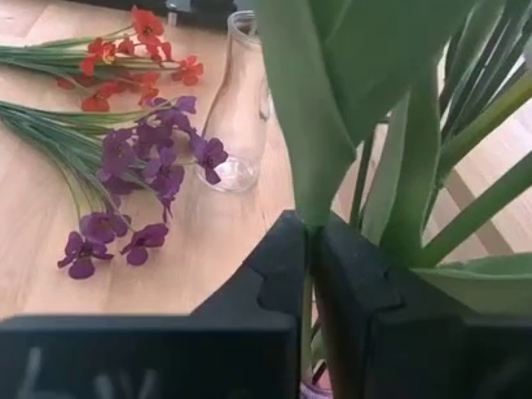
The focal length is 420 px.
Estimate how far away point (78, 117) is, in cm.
35.5
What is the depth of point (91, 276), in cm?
28.1
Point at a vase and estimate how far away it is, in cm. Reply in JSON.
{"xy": [241, 108], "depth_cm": 33.5}
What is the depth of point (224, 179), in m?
0.363
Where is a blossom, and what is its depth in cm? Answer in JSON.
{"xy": [83, 250], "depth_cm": 28.2}
